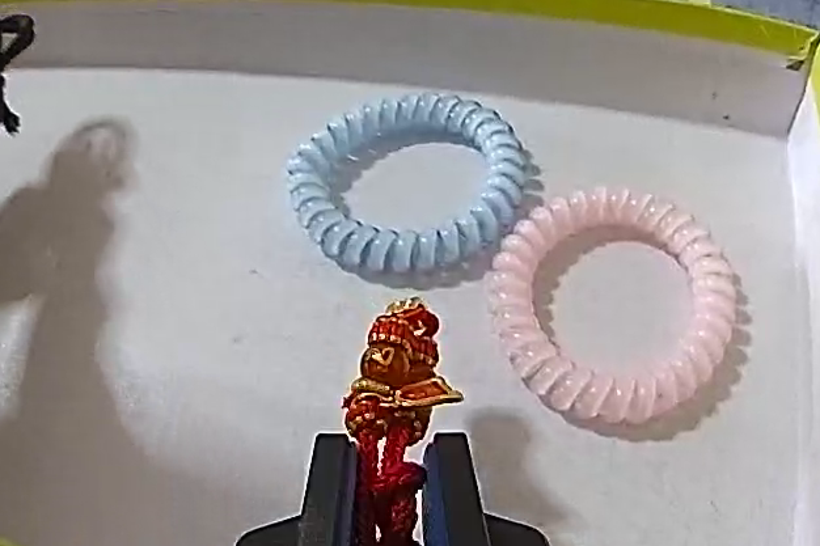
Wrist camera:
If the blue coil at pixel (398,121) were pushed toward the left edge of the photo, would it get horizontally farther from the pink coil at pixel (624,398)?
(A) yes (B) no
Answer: A
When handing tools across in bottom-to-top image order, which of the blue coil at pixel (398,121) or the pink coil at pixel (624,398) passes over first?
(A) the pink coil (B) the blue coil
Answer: A
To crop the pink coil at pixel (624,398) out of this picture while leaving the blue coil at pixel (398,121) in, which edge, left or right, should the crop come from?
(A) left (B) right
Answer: B
